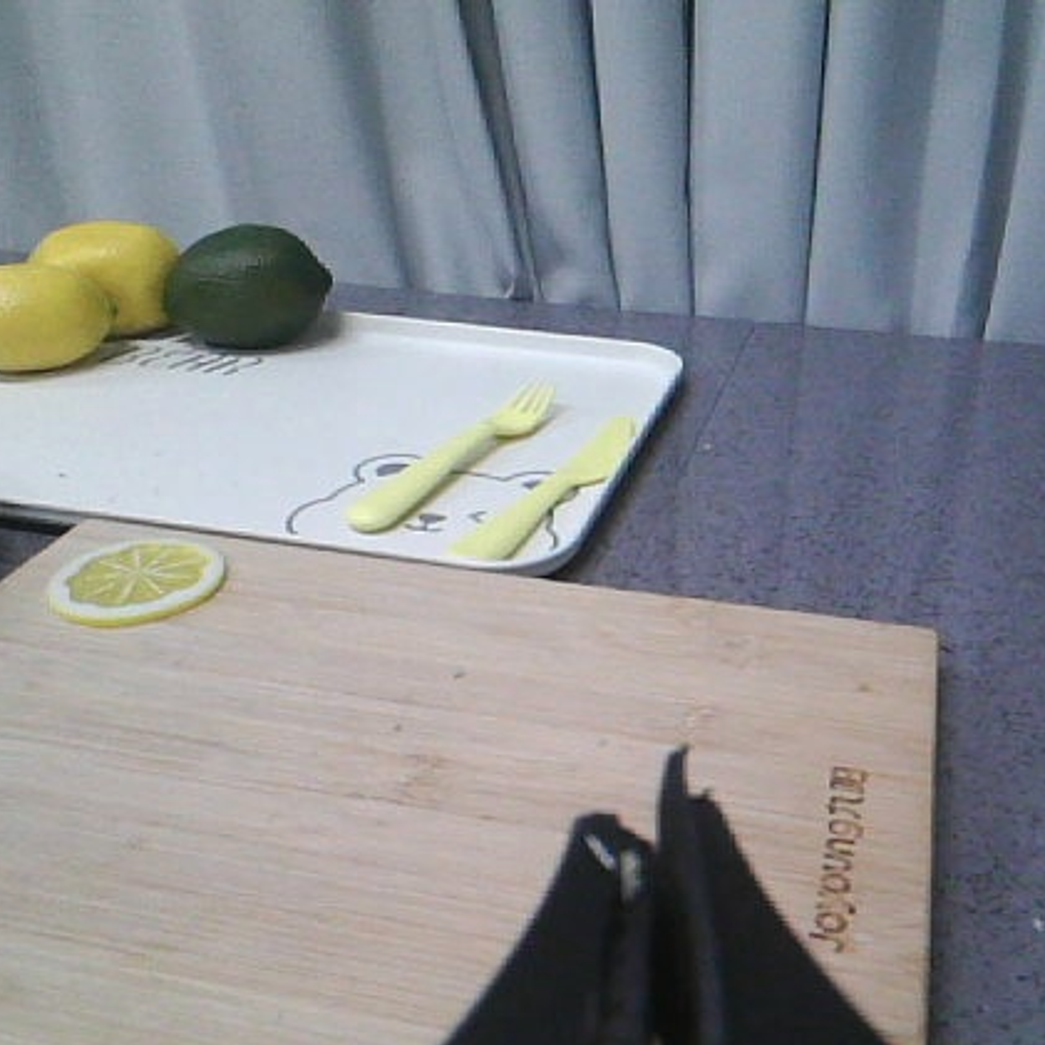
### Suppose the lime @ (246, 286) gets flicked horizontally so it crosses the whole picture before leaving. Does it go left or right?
Right.

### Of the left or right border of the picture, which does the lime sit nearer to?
Left.

